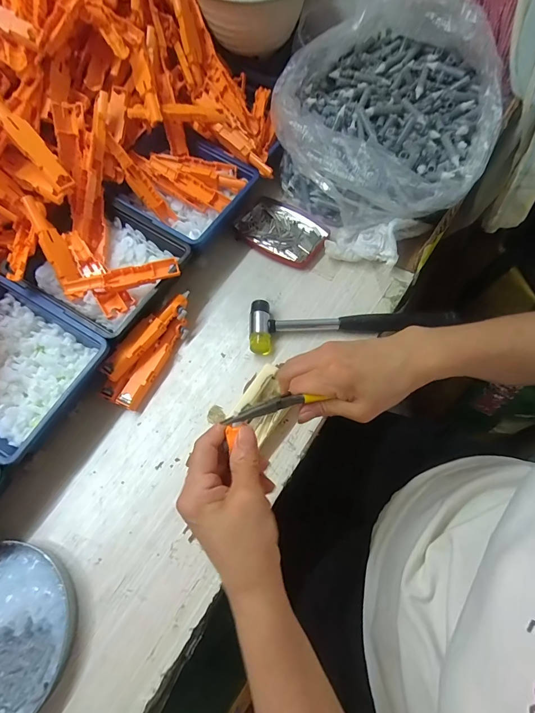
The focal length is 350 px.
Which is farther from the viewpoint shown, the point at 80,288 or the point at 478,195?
the point at 478,195

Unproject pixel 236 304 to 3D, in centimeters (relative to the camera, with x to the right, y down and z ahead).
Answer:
(-3.9, -6.6, 43.6)

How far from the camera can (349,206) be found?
0.430m

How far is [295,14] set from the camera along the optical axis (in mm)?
471

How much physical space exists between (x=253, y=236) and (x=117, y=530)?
1.249ft

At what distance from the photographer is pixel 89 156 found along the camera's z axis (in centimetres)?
39.4

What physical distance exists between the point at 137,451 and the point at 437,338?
310 mm

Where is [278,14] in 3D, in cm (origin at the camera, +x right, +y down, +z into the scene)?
(1.4, -45.1, 45.9)

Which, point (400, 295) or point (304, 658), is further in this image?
point (400, 295)

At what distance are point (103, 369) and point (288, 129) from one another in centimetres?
36.3

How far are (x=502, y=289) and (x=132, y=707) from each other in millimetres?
660

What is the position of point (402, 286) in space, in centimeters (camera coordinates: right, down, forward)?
(16.6, -8.6, 42.8)

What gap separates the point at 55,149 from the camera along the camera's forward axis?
1.315 ft

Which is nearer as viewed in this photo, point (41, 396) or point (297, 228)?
point (41, 396)

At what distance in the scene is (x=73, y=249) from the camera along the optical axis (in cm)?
39.4

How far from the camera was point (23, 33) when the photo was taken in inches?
14.19

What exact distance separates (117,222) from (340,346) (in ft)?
1.086

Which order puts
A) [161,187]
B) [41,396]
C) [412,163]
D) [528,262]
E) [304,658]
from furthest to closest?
[528,262]
[161,187]
[412,163]
[41,396]
[304,658]

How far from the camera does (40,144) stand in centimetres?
36.3

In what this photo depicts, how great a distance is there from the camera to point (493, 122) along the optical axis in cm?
38.1

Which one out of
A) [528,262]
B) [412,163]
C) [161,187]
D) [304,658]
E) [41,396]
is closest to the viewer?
[304,658]

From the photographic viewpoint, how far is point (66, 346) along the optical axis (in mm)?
379

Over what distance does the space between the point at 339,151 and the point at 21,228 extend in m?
0.376
